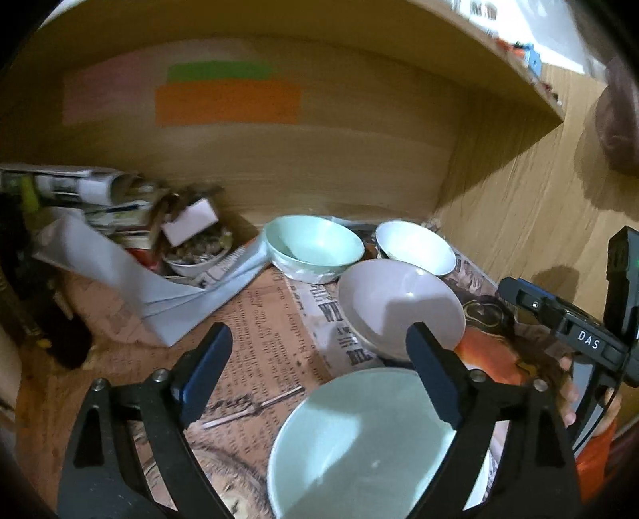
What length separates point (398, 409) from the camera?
0.641 ft

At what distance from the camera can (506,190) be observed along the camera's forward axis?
315 millimetres

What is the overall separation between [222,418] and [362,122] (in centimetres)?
43.2

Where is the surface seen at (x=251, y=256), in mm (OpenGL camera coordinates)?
(-96, 1, -342)

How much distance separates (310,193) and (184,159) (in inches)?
8.33

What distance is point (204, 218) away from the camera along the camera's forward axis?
290 millimetres

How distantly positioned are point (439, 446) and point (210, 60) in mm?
522

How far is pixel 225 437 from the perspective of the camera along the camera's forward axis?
16.2cm

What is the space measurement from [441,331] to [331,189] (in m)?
0.28

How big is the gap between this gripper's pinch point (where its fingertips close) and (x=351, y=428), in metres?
0.14

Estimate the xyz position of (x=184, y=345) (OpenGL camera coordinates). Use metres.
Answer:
(-0.151, -0.098, -0.232)

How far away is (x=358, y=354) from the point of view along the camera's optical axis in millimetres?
261

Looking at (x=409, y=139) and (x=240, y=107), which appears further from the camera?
(x=409, y=139)

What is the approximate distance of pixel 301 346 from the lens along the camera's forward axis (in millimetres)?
262

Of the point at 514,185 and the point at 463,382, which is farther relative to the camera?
the point at 514,185

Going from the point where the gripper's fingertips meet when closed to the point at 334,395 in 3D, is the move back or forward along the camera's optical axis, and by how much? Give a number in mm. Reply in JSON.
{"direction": "forward", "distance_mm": 56}

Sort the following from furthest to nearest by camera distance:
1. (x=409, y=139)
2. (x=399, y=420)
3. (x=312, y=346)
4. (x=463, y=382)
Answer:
(x=409, y=139), (x=312, y=346), (x=399, y=420), (x=463, y=382)

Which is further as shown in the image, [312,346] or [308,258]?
[308,258]

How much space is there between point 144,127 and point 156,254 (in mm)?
185

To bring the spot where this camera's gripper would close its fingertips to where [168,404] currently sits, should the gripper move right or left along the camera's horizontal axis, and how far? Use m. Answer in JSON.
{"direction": "left", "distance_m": 0.049}

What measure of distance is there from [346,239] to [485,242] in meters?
0.26

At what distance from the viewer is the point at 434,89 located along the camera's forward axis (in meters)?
0.33

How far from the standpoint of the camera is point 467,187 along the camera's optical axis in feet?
1.30

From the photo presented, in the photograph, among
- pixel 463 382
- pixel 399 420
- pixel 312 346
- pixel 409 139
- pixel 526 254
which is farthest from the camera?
pixel 409 139

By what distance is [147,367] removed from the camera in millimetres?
196

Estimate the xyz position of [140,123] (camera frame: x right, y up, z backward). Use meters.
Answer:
(-0.252, 0.188, -0.239)

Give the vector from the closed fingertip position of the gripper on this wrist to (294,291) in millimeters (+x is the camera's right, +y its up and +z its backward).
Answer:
(-33, -12, -200)
